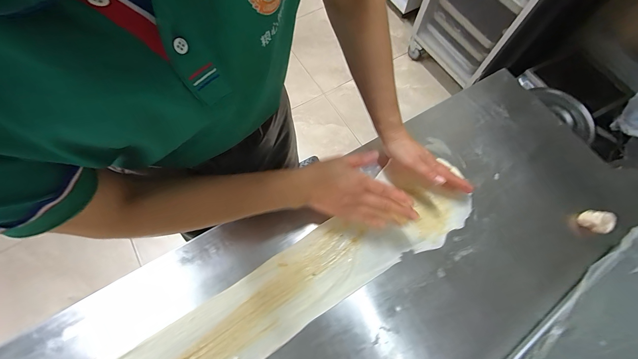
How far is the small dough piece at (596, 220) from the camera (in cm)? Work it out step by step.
Edge pixels: (575, 219), (616, 223)
Actual span ≈ 6.8 cm
Span in pixels = √((616 − 575)² + (223 − 219)²) = 41 px
Focal length ≈ 270 px
Depth = focal length × actual span ÷ span in pixels = 270 × 6.8 ÷ 41 = 44.8 cm
